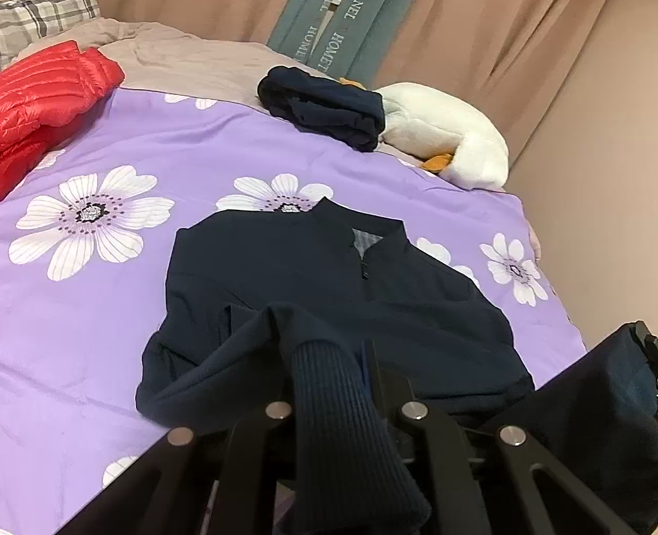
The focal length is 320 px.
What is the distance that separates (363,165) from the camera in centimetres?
72.5

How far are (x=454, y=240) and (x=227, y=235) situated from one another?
21.02 inches

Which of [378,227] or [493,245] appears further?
[493,245]

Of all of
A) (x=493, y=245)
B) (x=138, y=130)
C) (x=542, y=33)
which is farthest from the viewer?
(x=542, y=33)

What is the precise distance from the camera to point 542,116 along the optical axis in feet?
4.123

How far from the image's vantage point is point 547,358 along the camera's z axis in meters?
0.525

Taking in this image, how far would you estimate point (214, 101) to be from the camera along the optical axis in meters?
0.607

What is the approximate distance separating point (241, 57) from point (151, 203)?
0.800 metres

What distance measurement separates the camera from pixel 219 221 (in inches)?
17.02

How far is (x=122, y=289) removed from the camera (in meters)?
0.322

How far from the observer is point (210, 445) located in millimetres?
74

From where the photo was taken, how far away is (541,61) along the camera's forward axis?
1.049 metres

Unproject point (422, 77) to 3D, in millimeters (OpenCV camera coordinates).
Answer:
(406, -848, 1199)

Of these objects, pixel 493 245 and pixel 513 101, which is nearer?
pixel 493 245

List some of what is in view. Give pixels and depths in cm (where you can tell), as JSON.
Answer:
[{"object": "grey-green lettered panel", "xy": [362, 16], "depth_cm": 100.9}, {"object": "pink wall", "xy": [657, 145]}, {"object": "bed", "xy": [58, 312]}]

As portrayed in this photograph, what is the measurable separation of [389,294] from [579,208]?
118.6cm

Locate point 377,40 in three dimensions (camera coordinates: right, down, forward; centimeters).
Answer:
(18.9, -94.8, 108.4)

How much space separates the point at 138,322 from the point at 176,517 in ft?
1.033
